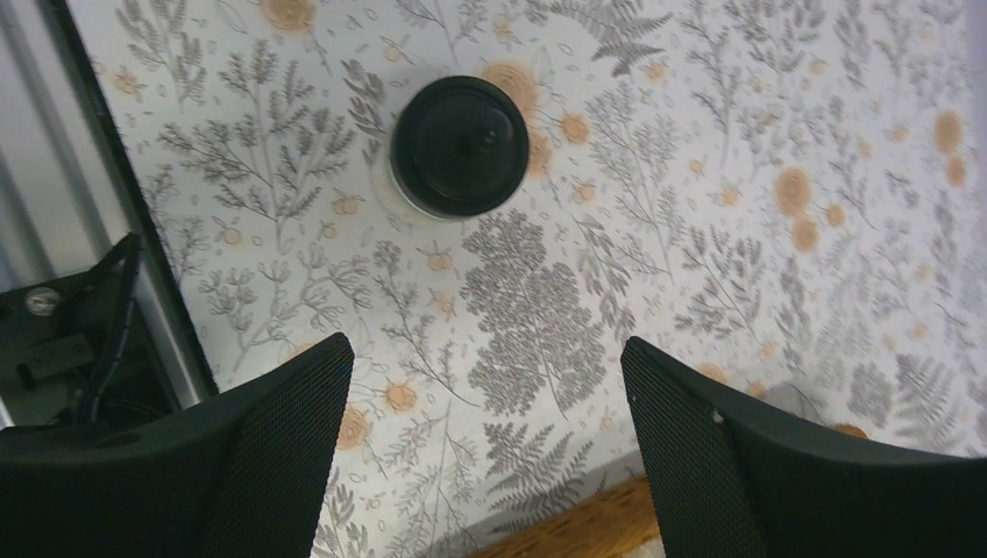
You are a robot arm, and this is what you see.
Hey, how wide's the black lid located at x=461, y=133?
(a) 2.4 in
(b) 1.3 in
(a) 2.4 in
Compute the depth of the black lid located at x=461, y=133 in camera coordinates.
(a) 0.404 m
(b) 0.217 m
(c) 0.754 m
(b) 0.217 m
